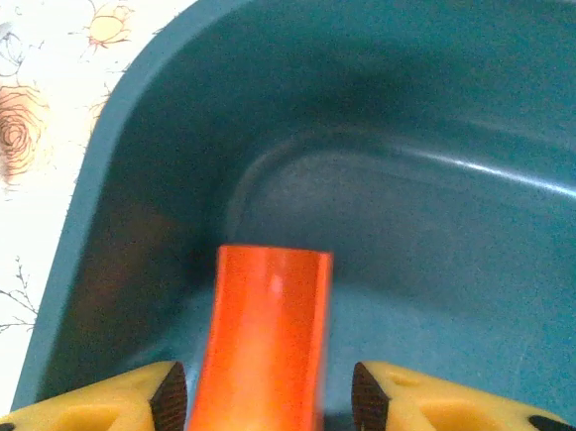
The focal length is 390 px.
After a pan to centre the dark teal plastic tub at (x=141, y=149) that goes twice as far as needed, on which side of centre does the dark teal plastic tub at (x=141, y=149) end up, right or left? Right
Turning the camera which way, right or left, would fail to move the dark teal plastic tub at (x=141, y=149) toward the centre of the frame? Right
